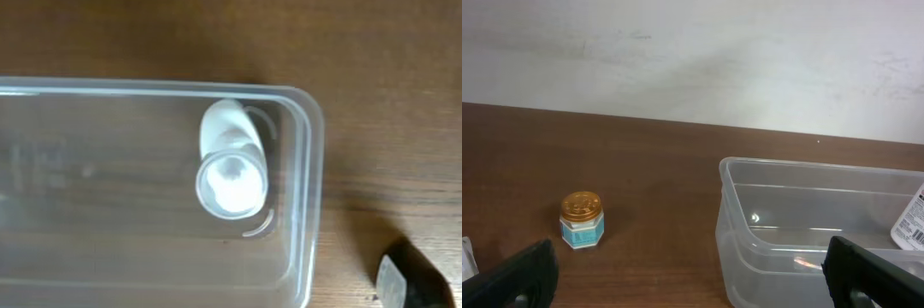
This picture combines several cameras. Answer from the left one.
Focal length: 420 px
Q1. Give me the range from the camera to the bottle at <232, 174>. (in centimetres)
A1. Around 19.0 centimetres.

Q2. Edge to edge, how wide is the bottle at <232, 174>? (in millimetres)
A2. About 30 millimetres.

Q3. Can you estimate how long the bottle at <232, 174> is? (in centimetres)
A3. Roughly 6.4 centimetres at its longest.

